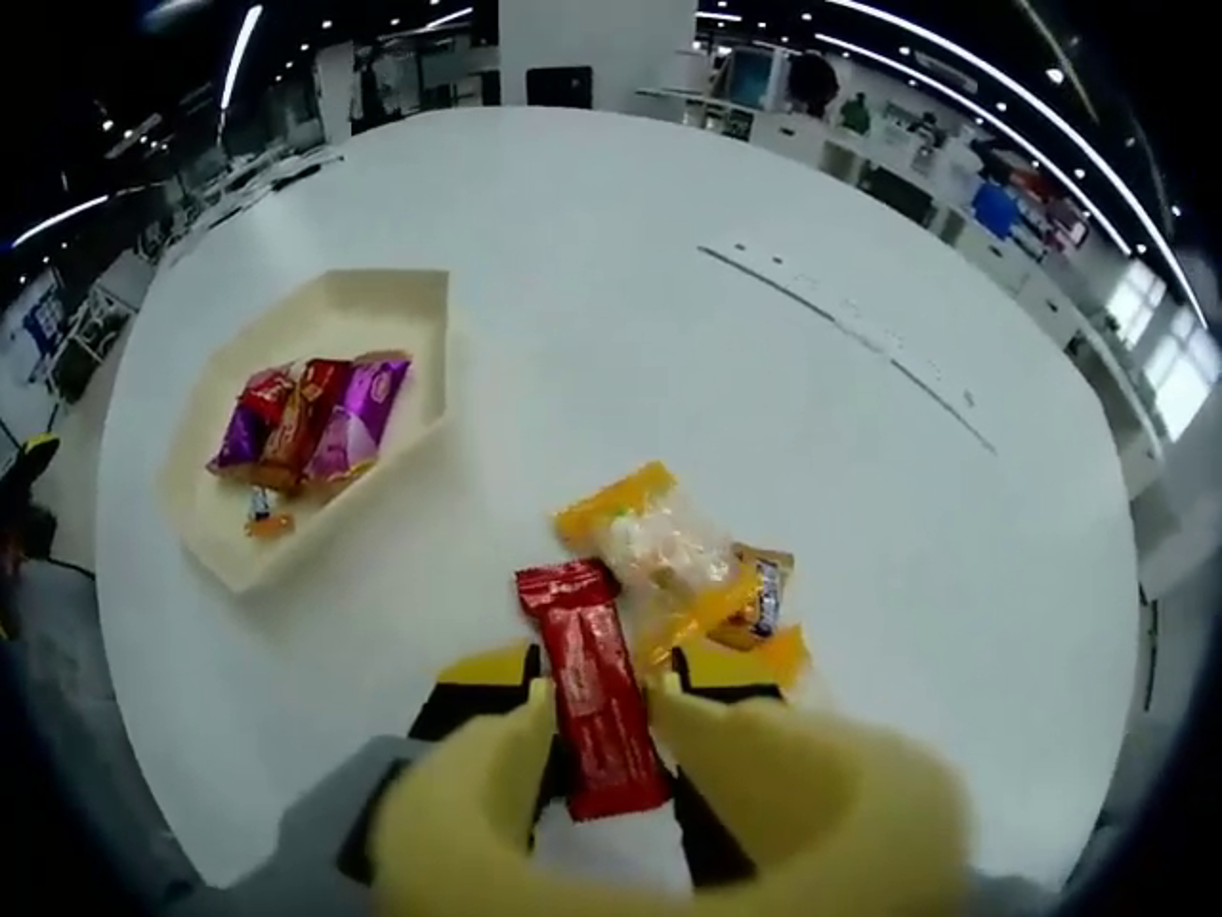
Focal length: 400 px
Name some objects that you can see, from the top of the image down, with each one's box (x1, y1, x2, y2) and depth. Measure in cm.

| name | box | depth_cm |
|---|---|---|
| purple candy packet | [306, 355, 411, 483] | 15.1 |
| brown candy bar | [250, 359, 351, 493] | 14.6 |
| yellow clear snack packet | [554, 462, 760, 667] | 14.3 |
| yellow clear snack packet | [708, 543, 794, 650] | 12.7 |

